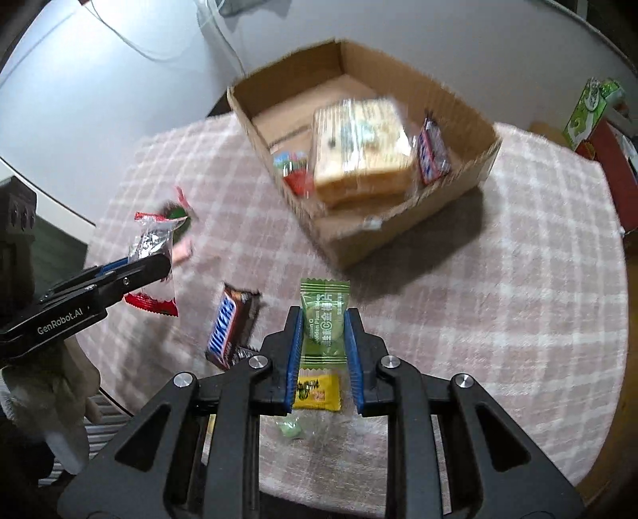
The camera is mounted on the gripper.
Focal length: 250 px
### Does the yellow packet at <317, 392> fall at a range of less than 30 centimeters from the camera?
Yes

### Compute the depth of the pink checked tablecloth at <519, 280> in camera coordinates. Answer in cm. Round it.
15

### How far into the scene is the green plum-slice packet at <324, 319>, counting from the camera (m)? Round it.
0.13

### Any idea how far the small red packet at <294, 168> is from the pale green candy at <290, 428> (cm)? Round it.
21

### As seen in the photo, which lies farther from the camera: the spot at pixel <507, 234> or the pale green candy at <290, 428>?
spot at pixel <507, 234>

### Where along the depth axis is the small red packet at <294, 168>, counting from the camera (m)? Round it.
0.21

